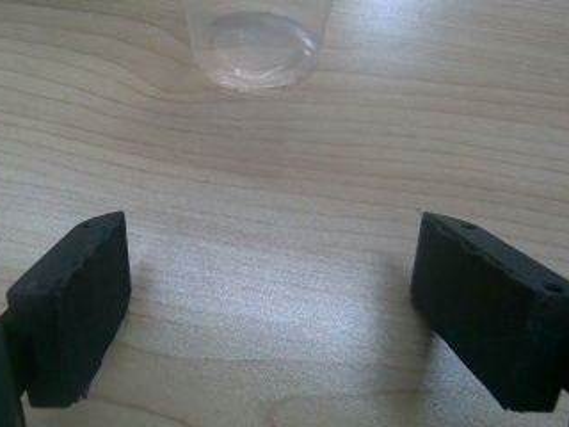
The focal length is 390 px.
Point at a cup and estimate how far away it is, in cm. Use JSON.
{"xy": [255, 36], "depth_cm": 15.6}
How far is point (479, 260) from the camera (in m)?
0.071
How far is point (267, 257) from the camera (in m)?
0.111
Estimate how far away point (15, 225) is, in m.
0.116
